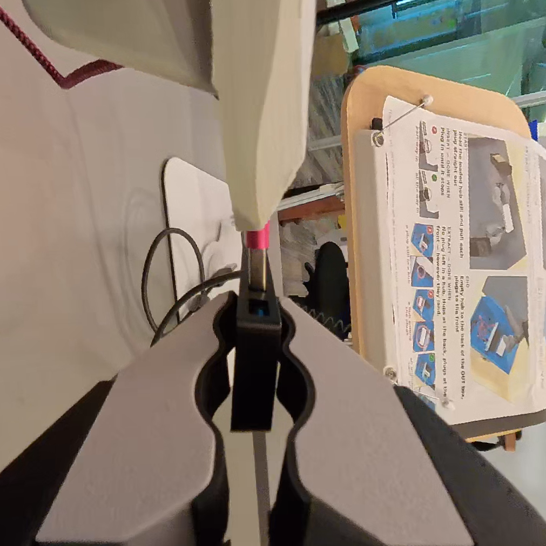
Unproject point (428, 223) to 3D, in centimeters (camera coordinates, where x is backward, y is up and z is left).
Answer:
(-40.7, 3.8, -13.8)

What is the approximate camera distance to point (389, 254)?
367 millimetres

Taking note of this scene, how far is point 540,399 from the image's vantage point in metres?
0.451

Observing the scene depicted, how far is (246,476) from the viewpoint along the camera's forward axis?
483mm

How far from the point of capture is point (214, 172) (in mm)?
502

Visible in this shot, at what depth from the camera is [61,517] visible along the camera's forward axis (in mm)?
60

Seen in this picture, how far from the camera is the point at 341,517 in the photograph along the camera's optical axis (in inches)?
2.46

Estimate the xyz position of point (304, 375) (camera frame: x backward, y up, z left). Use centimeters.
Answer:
(-9.6, -2.4, -0.7)

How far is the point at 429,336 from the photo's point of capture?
392 mm

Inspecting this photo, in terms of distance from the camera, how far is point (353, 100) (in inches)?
15.60

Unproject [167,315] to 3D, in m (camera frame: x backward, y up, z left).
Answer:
(-0.335, -0.037, 0.083)

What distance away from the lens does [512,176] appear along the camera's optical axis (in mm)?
465
